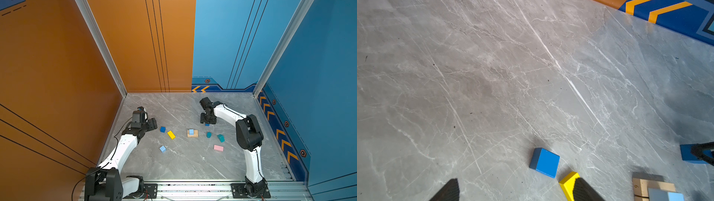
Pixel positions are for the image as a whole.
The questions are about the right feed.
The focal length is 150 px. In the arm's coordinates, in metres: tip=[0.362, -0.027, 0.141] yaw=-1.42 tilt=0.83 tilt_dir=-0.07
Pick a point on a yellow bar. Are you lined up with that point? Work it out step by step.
Yellow bar: at (568, 185)
Going straight down, the gripper lands at: (494, 171)
Offset right in the image ~ 0.107 m
Offset up in the image ~ -0.019 m
Image right, in the arm's axes = (cos(yaw), sin(yaw)) = (cos(-1.42), sin(-1.42)) = (0.150, -0.989)
Image up, in the arm's axes = (-sin(yaw), cos(yaw)) = (0.989, 0.150)
Move = offset right * image right + offset up * image up = 0.107 * (0.150, -0.989) + (-0.019) * (0.989, 0.150) = (-0.003, -0.109) m
Goal = tip + move = (0.362, -0.027) + (-0.003, -0.109) = (0.359, -0.136) m
Length of the move = sqrt((-0.003)**2 + (-0.109)**2) = 0.109 m
Lined up (within 0.02 m)? 0.109 >= 0.02, so no
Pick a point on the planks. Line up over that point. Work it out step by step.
Planks: at (640, 186)
Going straight down, the gripper lands at: (494, 171)
Offset right in the image ~ 0.243 m
Offset up in the image ~ -0.027 m
Image right, in the arm's axes = (cos(yaw), sin(yaw)) = (cos(-1.42), sin(-1.42)) = (0.150, -0.989)
Image up, in the arm's axes = (-sin(yaw), cos(yaw)) = (0.989, 0.150)
Move = offset right * image right + offset up * image up = 0.243 * (0.150, -0.989) + (-0.027) * (0.989, 0.150) = (0.010, -0.244) m
Goal = tip + move = (0.362, -0.027) + (0.010, -0.244) = (0.372, -0.271) m
Length of the move = sqrt(0.010**2 + (-0.244)**2) = 0.244 m
Lined up before the move (within 0.02 m)? 0.244 >= 0.02, so no
